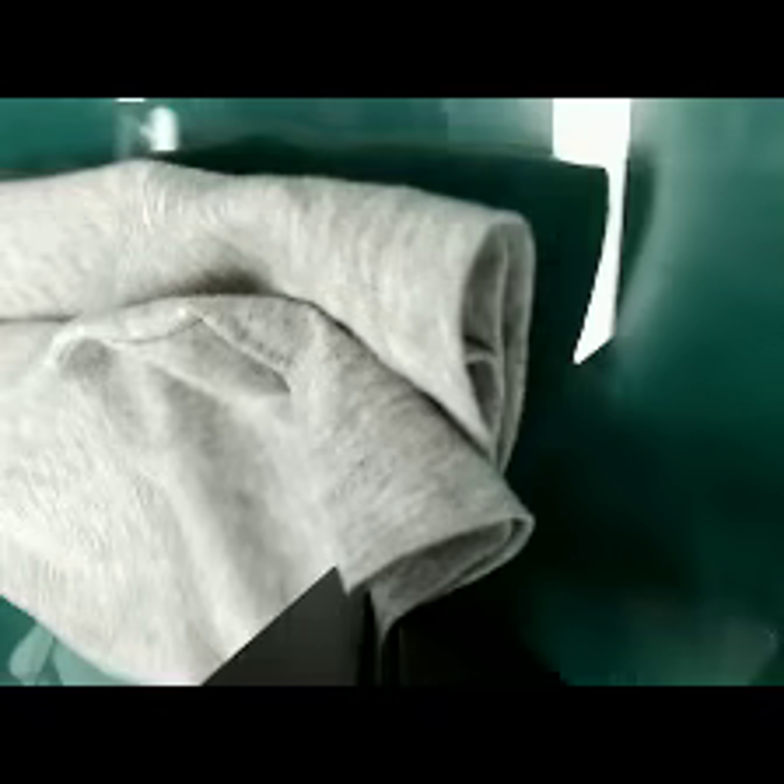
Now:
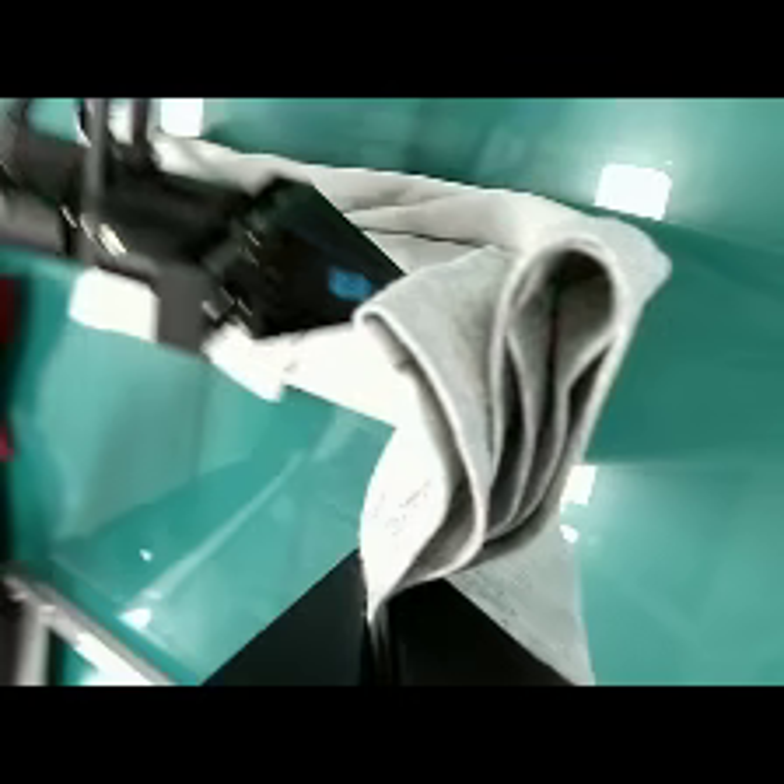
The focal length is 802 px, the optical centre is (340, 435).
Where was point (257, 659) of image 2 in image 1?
on the gripper
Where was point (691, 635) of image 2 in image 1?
out of view
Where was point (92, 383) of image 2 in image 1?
out of view
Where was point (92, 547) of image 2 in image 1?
out of view
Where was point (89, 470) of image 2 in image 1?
out of view
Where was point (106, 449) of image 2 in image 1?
out of view
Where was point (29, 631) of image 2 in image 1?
out of view
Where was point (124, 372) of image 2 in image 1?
out of view
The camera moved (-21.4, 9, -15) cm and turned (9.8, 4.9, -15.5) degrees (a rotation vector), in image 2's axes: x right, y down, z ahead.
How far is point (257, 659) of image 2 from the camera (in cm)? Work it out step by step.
Match in image 1: it moves with the camera, so can't triangulate
Depth by eye ≈ 13.5 cm
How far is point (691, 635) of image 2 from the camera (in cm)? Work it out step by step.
Match in image 1: out of view, so can't triangulate
Depth by eye ≈ 41.6 cm
